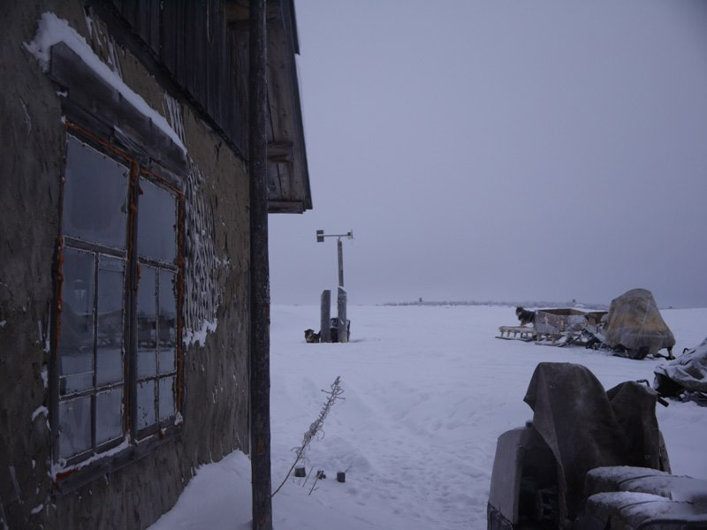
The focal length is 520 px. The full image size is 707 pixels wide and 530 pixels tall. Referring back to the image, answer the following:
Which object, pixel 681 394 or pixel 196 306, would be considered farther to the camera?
pixel 681 394

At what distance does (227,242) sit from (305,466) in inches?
125

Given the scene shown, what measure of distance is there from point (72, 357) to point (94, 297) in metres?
0.34

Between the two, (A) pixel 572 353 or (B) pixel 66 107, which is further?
(A) pixel 572 353

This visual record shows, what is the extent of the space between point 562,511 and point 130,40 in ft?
12.6

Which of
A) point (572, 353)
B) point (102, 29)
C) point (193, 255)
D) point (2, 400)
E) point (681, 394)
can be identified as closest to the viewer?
point (2, 400)

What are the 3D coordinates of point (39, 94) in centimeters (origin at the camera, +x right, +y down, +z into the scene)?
(-136, -74, 227)

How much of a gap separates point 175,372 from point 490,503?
7.88ft

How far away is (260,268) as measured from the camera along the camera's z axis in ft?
11.3

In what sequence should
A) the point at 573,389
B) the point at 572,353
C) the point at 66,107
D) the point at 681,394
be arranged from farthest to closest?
the point at 572,353, the point at 681,394, the point at 573,389, the point at 66,107

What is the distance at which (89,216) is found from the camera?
2.74 meters

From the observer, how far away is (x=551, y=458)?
132 inches

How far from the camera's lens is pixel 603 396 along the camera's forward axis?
3402mm

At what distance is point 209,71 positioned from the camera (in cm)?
461

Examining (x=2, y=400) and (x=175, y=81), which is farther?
(x=175, y=81)

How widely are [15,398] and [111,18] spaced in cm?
214

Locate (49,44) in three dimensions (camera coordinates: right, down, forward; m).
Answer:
(-1.36, -0.99, 2.34)

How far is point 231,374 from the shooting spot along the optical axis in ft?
16.8

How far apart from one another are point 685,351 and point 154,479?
10.5 m

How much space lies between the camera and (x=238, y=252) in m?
5.59

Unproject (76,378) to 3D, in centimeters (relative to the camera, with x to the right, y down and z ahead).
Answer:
(-137, 56, 259)

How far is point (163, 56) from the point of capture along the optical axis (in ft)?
11.7

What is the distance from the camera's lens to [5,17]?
2.08 m
